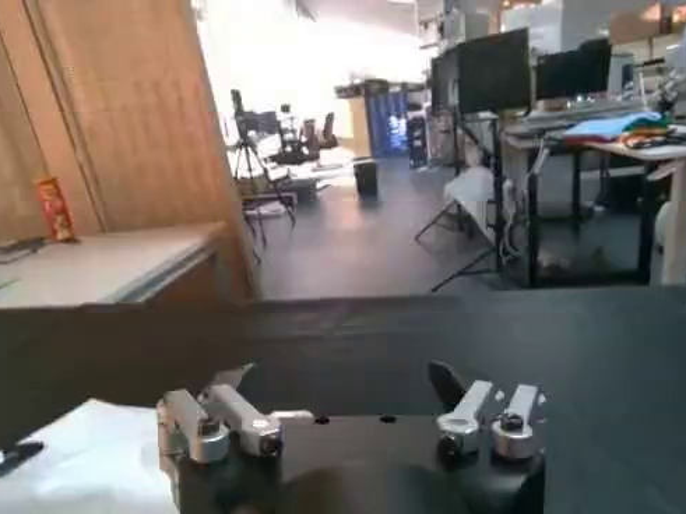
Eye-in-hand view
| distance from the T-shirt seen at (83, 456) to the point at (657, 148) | 1.66 m. |
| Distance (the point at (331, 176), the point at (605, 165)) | 3.51 m. |
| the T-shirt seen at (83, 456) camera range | 0.40 m. |
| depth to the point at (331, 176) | 6.39 m. |
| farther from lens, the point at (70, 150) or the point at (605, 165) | The point at (605, 165). |
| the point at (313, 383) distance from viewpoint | 0.50 m. |
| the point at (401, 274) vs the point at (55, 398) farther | The point at (401, 274). |
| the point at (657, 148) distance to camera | 1.42 m. |
